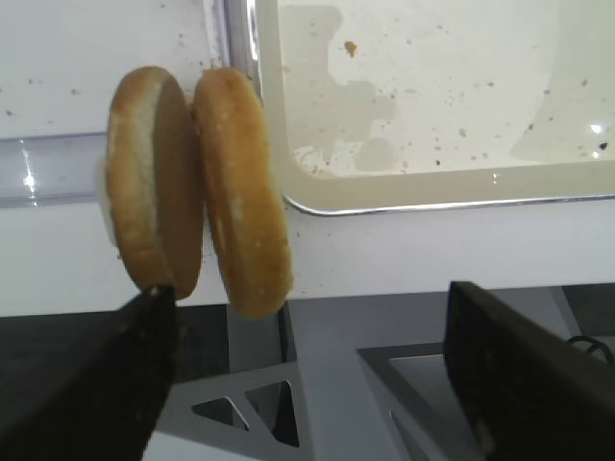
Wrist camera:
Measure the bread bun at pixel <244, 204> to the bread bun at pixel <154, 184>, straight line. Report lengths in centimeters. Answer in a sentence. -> The actual distance between the bread bun at pixel <244, 204> and the bread bun at pixel <154, 184> is close to 2.9 cm.
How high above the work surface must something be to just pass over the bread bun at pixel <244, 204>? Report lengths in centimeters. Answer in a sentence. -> The top of the bread bun at pixel <244, 204> is 9.5 cm above the work surface.
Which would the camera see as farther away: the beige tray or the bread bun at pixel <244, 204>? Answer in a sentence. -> Of the two, the beige tray and the bread bun at pixel <244, 204>, the farther is the beige tray.
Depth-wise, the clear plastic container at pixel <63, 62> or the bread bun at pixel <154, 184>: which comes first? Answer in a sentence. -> When the clear plastic container at pixel <63, 62> and the bread bun at pixel <154, 184> are compared by distance to the camera, the closer is the bread bun.
